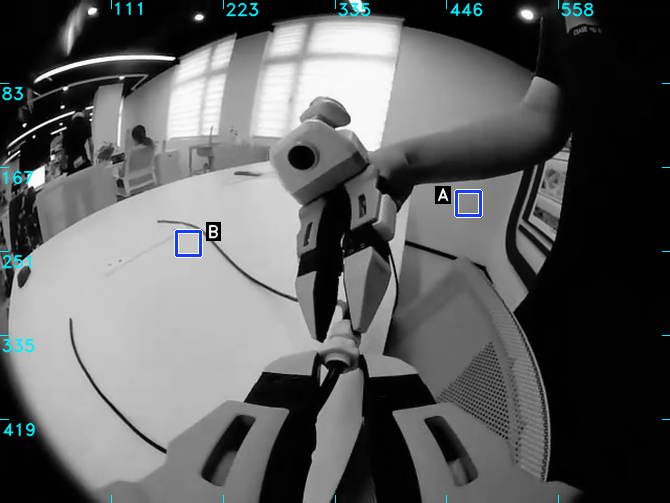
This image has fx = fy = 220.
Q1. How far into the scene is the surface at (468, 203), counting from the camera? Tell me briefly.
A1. The estimated depth of the surface at (468, 203) from the camera is 7 feet.

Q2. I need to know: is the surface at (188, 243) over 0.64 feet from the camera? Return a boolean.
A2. true

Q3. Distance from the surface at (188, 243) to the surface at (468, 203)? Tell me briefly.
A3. Going straight from the surface at (468, 203) to the surface at (188, 243) covers 8 feet.

